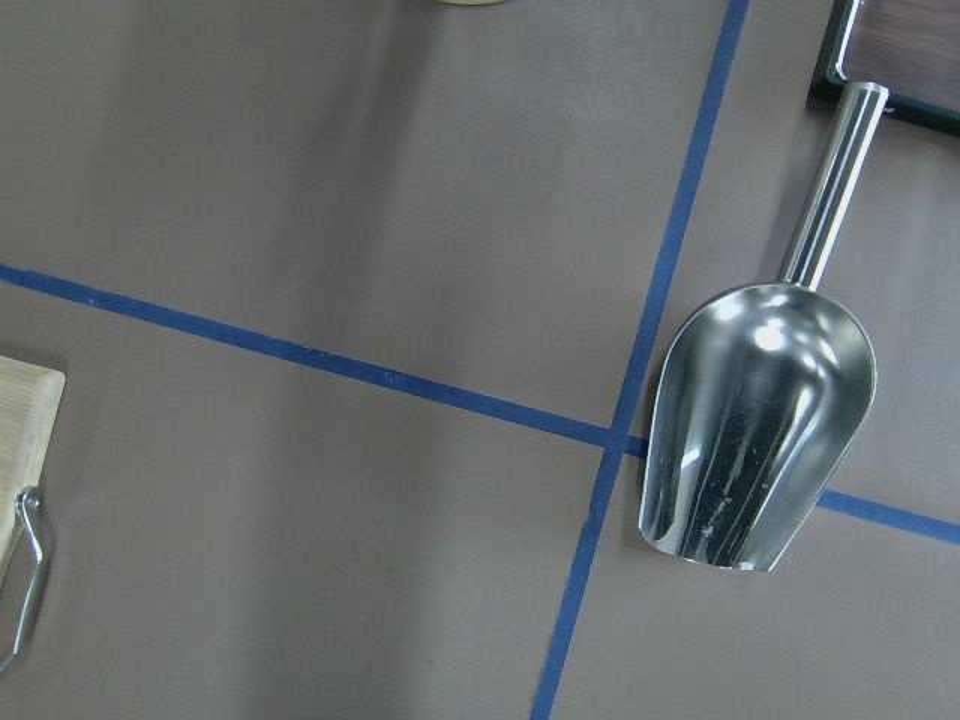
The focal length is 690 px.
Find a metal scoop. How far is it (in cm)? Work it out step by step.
Position in the image: (768, 381)
Opposite edges: (725, 294), (875, 373)
Size in pixels = √((875 − 725)² + (373 − 294)²) = 170 px
True size ≈ 7.8 cm
Distance from the camera = focal length × true size / size in pixels = 690 × 7.8 / 170 = 31.7 cm
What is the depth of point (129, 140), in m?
0.368
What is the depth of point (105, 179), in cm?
36.8
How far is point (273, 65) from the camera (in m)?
0.368
